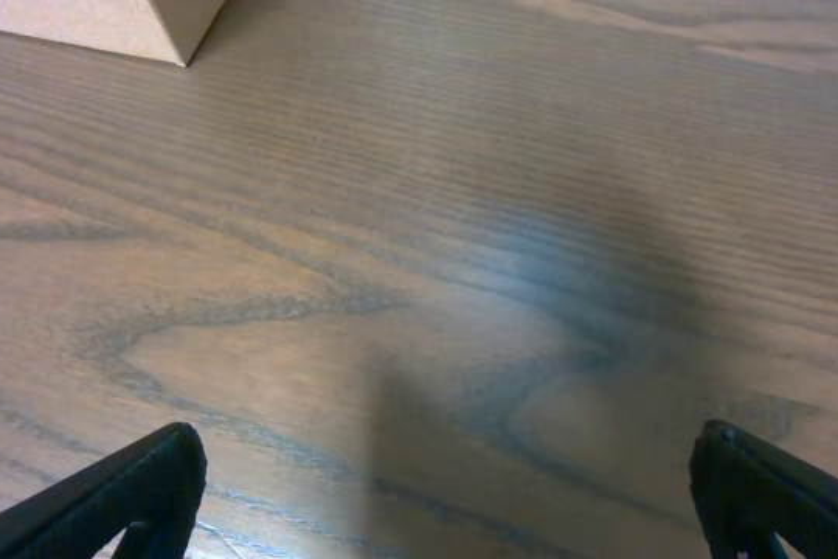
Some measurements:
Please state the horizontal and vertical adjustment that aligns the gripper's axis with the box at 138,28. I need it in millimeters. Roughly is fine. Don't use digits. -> left one hundred thirty-six millimetres, up eighty millimetres
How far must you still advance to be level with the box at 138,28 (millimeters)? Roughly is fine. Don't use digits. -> one hundred seventy-four millimetres
